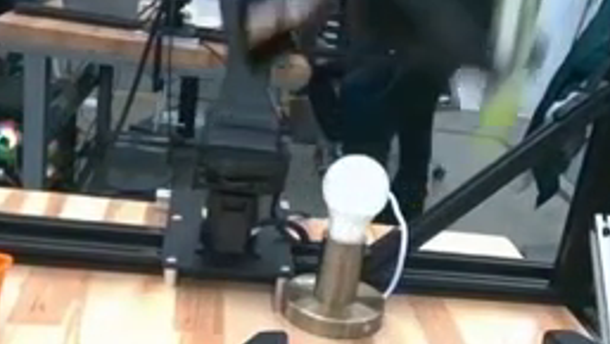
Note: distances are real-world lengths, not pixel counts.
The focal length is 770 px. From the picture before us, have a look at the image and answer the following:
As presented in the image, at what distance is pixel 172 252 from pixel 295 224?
13.0 centimetres

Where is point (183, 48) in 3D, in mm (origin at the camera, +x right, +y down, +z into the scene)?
(-288, -295, 1912)

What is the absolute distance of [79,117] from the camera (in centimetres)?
287.0

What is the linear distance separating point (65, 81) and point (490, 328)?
2.010m

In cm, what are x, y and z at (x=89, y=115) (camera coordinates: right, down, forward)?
(-81.1, -21.0, 299.0)

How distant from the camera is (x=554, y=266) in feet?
2.631

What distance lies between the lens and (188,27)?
2.019 m

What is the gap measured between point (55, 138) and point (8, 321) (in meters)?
1.862

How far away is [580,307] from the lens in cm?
78.1

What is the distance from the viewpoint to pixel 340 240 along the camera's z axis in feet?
2.212

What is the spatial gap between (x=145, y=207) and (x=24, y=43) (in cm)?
118.2

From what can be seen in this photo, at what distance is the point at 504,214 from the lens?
9.749ft

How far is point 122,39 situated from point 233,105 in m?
1.286

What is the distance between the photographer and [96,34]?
75.11 inches

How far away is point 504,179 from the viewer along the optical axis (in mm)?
740

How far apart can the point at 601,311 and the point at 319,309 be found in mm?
281

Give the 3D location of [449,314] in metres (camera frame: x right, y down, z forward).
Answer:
(0.143, 0.140, 0.743)

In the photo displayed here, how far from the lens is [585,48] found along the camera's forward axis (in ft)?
8.588
